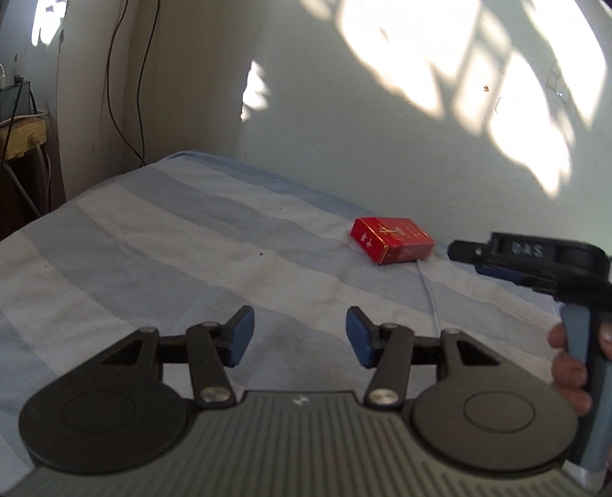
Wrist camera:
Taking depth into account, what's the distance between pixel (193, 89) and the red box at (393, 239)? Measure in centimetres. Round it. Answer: 35 cm.
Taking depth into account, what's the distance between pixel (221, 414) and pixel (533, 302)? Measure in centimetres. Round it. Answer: 46 cm.
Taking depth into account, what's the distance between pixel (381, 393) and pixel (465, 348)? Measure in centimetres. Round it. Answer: 4 cm.
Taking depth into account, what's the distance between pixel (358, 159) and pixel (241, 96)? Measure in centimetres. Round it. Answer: 18 cm.
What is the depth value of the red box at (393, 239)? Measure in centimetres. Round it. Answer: 28 cm.
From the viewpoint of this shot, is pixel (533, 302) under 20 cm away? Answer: No.
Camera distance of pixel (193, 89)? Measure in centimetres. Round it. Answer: 36 cm.
